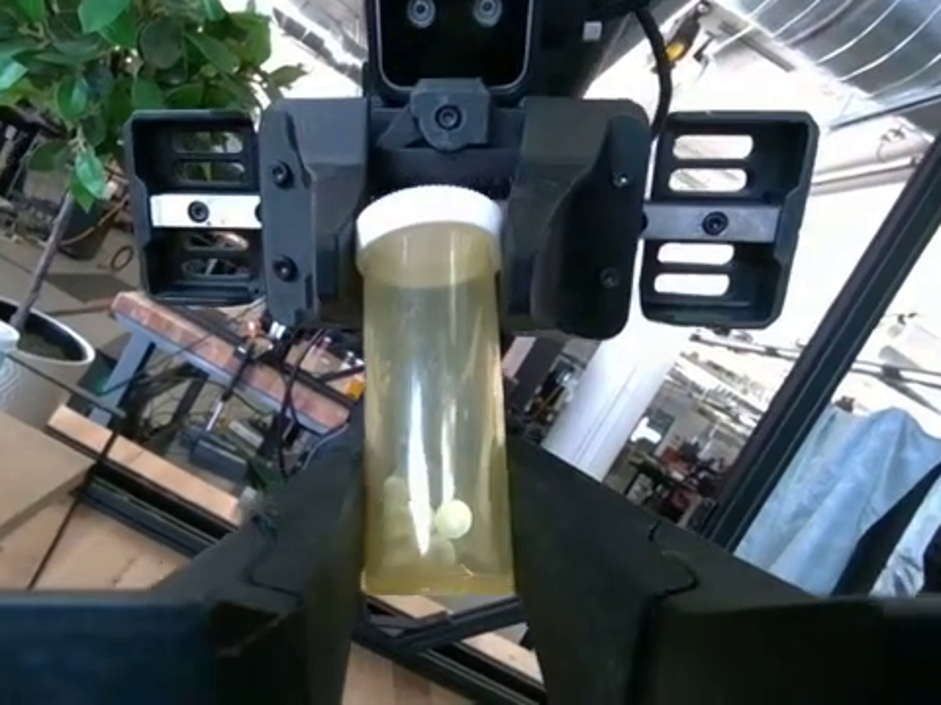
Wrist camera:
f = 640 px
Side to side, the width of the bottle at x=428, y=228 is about 2.1 cm.
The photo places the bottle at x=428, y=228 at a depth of 10.7 cm.
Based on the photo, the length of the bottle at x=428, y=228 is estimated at 6.6 cm.
